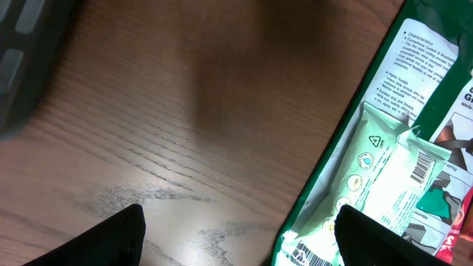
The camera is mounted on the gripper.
Looking at the gripper, is the green glove package at pixel <416, 91> off to its left or its right?

Right

For alignment with the pale green wipes pack at pixel <392, 165>, what lateral step should the arm take? Round it.

Right 12 cm

Tell me whether the red packet at pixel <451, 239> is left or right of the end effector.

Right

Give me the depth of the pale green wipes pack at pixel <392, 165>. Round it.

Around 18 cm

How much more must the gripper move forward for its fingers to be level with the green glove package at pixel <416, 91>? Round it.

Around 12 cm

